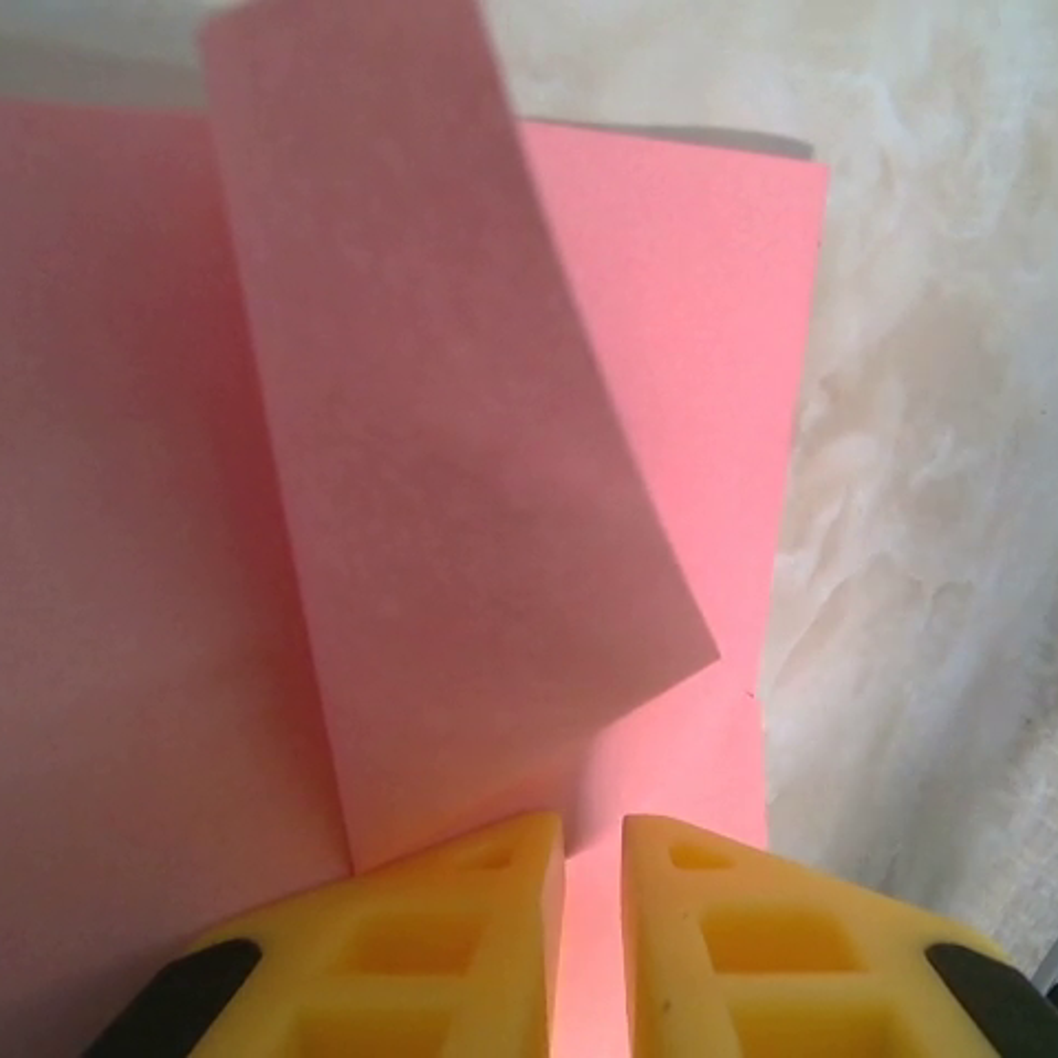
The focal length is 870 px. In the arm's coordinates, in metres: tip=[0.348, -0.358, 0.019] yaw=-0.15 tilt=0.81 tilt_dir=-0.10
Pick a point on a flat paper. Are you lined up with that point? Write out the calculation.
Flat paper: pixel (91, 574)
Spot straight below the gripper: (576, 843)
Offset right in the picture: about -0.039 m
Offset up in the picture: about 0.046 m
Picture right, in the arm's axes = (cos(yaw), sin(yaw)) = (cos(-0.15), sin(-0.15)) = (0.989, -0.149)
Picture up, in the arm's axes = (-sin(yaw), cos(yaw)) = (0.149, 0.989)
Move = offset right * picture right + offset up * picture up = -0.039 * (0.989, -0.149) + 0.046 * (0.149, 0.989) = (-0.032, 0.051) m
New position = tip + move = (0.348, -0.358) + (-0.032, 0.051) = (0.316, -0.307) m
Distance to move = sqrt((-0.032)^2 + 0.051^2) = 0.060 m
Lined up (within 0.02 m)? 0.060 >= 0.02, so no
